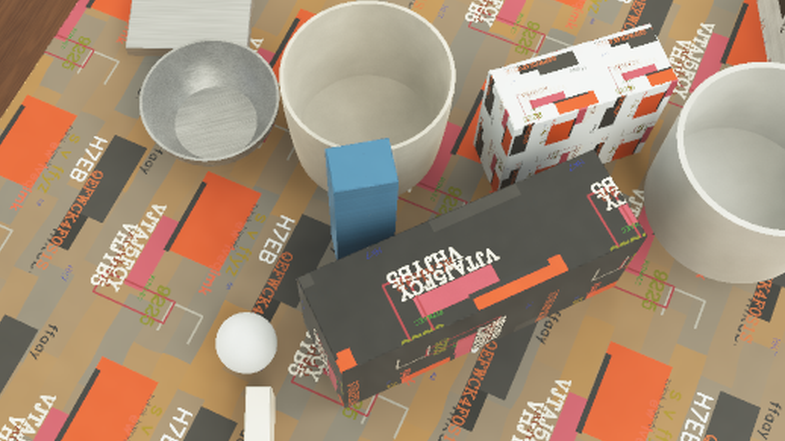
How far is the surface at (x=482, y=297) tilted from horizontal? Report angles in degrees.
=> 1
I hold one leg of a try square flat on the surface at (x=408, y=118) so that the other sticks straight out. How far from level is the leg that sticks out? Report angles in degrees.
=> 90
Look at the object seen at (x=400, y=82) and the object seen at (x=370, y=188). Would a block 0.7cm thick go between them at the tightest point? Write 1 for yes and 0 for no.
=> 1
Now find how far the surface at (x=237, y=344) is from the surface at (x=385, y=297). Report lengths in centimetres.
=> 10.9
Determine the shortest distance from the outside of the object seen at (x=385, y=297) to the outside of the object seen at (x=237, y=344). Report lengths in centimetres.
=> 2.2
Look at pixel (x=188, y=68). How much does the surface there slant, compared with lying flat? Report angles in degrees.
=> 61
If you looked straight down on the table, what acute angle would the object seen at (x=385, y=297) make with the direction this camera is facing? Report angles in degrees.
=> 61
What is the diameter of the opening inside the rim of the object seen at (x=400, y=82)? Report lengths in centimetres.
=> 11.1
